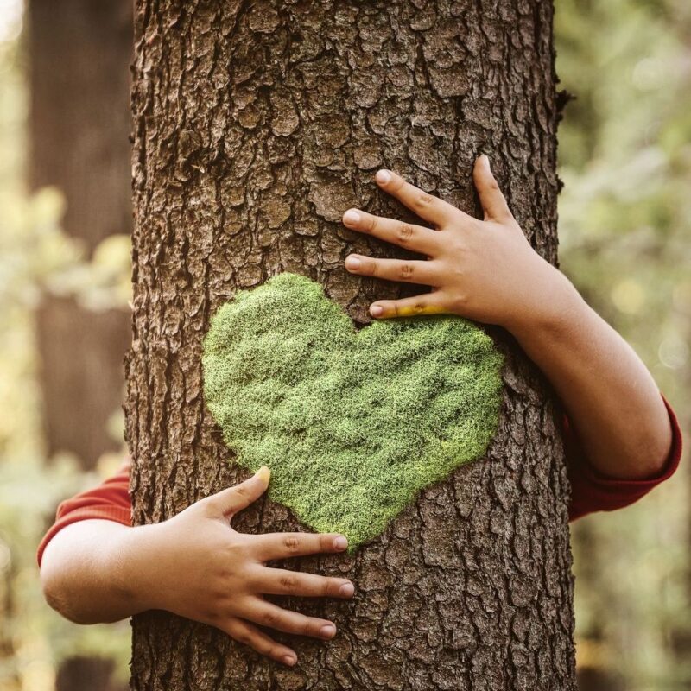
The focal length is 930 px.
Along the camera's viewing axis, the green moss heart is 646 mm out.
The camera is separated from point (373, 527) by 639 mm.
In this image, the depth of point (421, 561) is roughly 645 mm.
